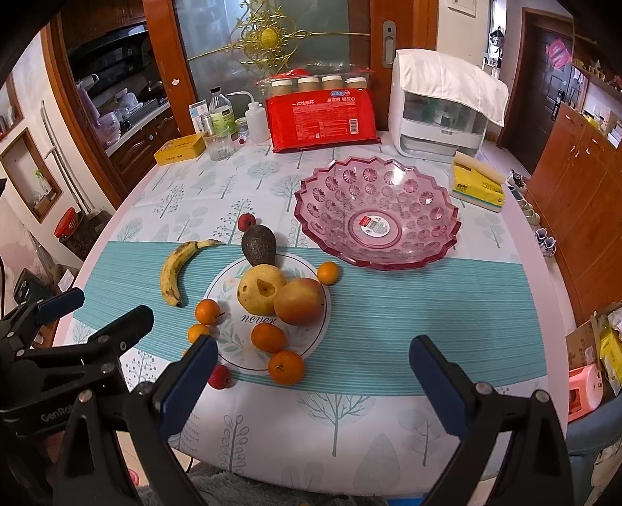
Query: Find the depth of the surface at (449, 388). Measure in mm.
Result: 67 millimeters
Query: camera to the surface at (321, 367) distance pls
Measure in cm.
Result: 29.0 centimeters
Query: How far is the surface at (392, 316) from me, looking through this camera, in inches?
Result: 12.8 inches
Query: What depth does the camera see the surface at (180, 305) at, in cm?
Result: 34.8 centimeters
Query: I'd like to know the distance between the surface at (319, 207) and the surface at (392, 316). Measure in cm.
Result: 22.1 centimeters
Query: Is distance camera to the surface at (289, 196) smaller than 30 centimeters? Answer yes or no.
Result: No
